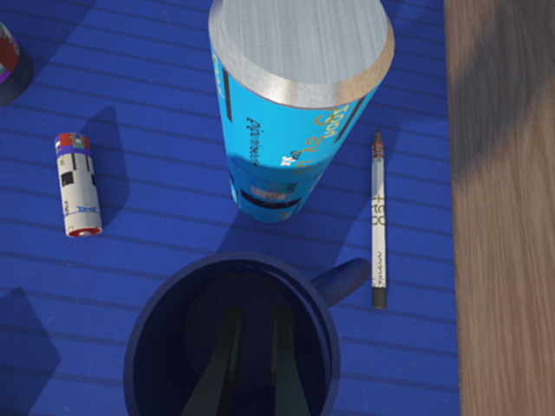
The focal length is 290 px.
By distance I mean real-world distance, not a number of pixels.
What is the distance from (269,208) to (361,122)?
120mm

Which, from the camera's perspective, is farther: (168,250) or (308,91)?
(168,250)

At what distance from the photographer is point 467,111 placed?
1.967 ft

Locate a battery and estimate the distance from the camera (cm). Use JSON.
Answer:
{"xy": [77, 185], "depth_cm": 17.3}

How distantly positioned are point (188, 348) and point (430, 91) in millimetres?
270

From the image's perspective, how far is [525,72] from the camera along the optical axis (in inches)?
18.65

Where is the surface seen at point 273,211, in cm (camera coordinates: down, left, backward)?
(0.2, 0.2, -16.7)

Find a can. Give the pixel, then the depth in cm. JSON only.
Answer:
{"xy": [292, 91], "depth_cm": 7.1}

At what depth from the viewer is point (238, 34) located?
7.2cm

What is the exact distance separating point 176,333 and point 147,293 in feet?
0.130

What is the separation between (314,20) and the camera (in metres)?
0.076

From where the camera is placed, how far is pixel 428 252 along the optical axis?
0.203 metres

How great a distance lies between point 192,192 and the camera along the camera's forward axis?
198mm

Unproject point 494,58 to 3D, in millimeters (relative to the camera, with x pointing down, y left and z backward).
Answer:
(-287, -417, -548)

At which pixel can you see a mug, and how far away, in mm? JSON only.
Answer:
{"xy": [192, 332], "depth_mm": 169}

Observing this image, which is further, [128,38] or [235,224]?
[128,38]

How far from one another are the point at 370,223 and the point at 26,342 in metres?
0.224

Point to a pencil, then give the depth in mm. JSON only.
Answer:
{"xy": [378, 225], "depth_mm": 196}

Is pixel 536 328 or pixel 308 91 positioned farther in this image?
pixel 536 328

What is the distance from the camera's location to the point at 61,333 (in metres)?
0.166

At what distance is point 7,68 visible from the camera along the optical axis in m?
0.190
